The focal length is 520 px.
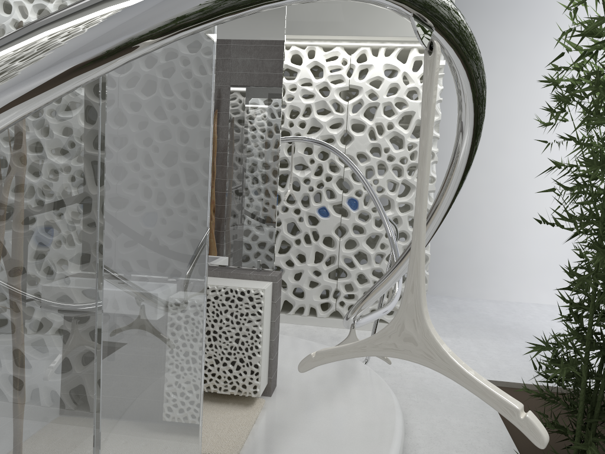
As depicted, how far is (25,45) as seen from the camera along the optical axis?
40 cm

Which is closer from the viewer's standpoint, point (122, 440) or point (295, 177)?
point (122, 440)

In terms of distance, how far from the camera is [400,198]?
5754 millimetres

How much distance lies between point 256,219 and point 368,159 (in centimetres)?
245

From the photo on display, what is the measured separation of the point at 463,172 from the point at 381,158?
4.37 meters

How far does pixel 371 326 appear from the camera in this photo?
5.88 meters

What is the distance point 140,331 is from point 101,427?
27 cm

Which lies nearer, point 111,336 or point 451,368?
point 451,368

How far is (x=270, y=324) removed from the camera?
357 centimetres

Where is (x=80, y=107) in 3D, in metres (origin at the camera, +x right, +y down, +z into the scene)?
(-0.51, -0.28, 1.22)

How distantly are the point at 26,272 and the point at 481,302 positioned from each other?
7.26 m

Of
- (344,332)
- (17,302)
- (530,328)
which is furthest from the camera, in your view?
(530,328)

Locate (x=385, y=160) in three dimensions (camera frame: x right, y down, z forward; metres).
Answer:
(0.90, -0.72, 5.70)

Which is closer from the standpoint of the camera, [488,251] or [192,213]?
[192,213]

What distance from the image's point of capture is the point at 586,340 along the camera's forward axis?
298 centimetres

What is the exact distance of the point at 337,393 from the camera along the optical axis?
12.3ft

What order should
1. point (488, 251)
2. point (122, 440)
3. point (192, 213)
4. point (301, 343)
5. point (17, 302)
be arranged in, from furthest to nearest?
1. point (488, 251)
2. point (301, 343)
3. point (192, 213)
4. point (122, 440)
5. point (17, 302)

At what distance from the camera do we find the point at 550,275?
7.74 metres

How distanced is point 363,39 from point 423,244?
17.0 ft

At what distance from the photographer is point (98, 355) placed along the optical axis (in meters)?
1.26

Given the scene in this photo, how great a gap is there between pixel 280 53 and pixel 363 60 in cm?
299

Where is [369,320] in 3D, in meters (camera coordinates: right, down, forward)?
(0.43, 0.60, 3.36)

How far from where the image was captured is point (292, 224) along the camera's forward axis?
8.22 metres
